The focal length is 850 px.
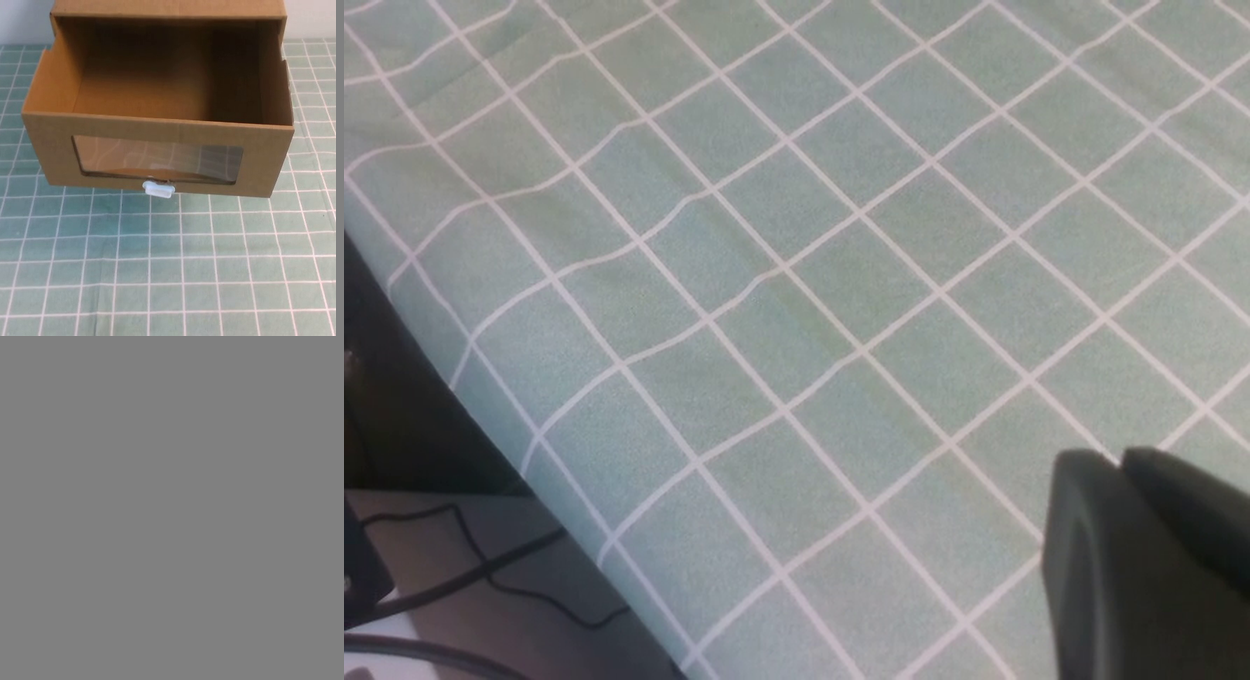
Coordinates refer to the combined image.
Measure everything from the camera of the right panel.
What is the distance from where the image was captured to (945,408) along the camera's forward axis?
0.24m

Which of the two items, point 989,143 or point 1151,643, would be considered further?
point 989,143

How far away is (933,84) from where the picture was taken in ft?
0.94

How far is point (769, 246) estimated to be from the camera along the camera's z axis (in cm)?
26.0

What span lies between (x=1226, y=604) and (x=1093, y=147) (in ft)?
0.76

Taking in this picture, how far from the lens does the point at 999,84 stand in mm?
285

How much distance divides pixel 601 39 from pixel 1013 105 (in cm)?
13.9

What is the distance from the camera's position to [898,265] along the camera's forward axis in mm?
258

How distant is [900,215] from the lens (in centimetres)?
26.5

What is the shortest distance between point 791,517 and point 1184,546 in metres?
0.15

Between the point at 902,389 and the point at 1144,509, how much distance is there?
0.15 meters

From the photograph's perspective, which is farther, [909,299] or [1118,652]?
[909,299]

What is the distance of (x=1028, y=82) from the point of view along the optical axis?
0.28 metres

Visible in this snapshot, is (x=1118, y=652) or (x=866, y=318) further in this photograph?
(x=866, y=318)

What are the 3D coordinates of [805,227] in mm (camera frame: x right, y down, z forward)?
(6, -38, 263)

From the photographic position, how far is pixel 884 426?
0.777 ft

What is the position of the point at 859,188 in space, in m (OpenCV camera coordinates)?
(0.023, -0.051, 0.269)

